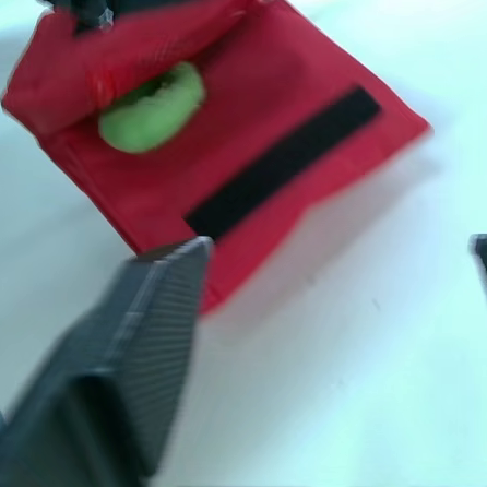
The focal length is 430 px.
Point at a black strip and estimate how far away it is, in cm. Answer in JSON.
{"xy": [282, 163], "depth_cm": 22.0}
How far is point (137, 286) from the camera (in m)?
0.069
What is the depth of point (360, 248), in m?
0.247
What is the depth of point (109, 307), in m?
0.065
